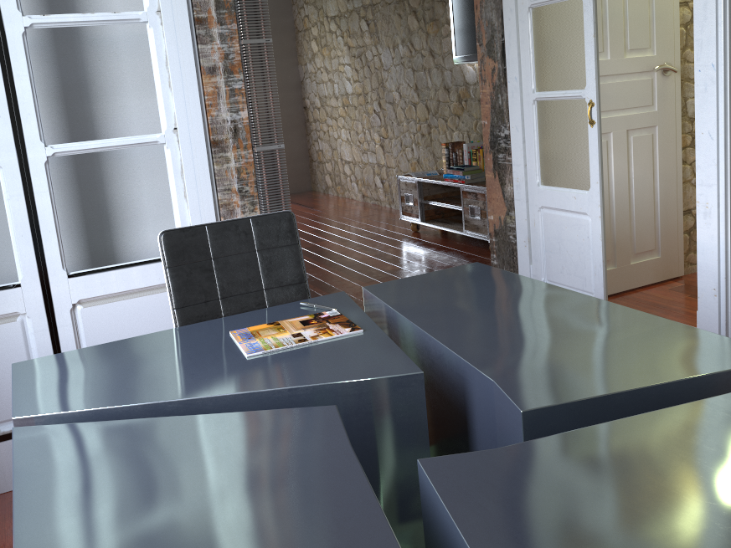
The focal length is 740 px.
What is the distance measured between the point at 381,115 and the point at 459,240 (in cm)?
227

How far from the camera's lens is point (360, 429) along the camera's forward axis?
165 centimetres

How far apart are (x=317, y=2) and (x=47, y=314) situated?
6.91 m

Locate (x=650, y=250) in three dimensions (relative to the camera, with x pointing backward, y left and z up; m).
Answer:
(-4.25, -1.64, 0.14)

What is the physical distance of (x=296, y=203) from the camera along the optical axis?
29.5 feet

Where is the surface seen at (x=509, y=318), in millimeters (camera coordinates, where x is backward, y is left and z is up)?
(-1920, -372, -114)

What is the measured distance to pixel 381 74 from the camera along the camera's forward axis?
753 centimetres

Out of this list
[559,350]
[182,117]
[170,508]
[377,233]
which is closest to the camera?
[170,508]

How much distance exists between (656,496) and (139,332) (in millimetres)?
2123

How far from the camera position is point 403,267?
17.4 ft

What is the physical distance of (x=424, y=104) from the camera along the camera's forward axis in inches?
269

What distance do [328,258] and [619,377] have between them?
14.4 feet

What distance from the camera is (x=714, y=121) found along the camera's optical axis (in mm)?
2591

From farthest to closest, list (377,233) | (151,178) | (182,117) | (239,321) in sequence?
(377,233) > (151,178) > (182,117) > (239,321)

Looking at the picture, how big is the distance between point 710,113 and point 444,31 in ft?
13.2

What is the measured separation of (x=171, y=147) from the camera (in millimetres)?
2700

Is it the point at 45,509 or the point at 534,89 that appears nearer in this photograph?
the point at 45,509

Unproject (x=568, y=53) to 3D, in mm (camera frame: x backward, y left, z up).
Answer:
(-3229, -903, 984)

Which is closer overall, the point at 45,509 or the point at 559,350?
the point at 45,509

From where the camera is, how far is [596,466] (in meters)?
1.18

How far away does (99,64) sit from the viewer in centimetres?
287

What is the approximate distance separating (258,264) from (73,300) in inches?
31.1

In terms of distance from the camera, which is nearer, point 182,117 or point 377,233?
point 182,117
